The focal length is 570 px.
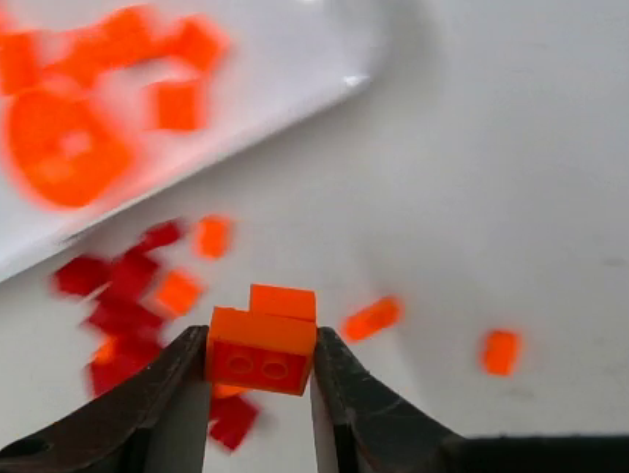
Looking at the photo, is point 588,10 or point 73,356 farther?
point 73,356

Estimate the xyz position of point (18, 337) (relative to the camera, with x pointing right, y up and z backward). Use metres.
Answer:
(-0.159, -0.054, -0.295)

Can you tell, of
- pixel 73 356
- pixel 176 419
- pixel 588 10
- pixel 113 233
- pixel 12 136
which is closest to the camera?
pixel 176 419

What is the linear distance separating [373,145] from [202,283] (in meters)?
0.10

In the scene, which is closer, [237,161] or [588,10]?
[588,10]

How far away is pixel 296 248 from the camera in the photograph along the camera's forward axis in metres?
0.23

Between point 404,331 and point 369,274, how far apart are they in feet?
0.09

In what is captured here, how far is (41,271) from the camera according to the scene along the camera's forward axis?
10.66 inches

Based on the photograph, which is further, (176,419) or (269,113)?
(269,113)

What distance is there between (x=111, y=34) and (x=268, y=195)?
0.08 meters

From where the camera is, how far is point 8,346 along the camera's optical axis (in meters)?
0.30

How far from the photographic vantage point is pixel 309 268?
23.1cm

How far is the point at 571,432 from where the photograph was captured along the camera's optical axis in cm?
22.8

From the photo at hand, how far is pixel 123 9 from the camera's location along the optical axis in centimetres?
20.4

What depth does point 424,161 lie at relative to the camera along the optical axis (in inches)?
7.96

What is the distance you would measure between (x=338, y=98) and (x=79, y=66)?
98mm

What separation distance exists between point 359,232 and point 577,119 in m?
0.08

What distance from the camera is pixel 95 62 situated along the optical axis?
0.21m

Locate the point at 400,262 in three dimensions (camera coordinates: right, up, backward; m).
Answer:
(0.032, -0.010, -0.219)

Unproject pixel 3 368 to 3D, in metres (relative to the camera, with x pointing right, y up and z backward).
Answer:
(-0.176, -0.074, -0.309)

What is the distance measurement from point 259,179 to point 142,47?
0.06 metres

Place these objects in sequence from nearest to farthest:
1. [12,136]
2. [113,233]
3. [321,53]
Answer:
[321,53] → [12,136] → [113,233]

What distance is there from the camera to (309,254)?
8.99 inches
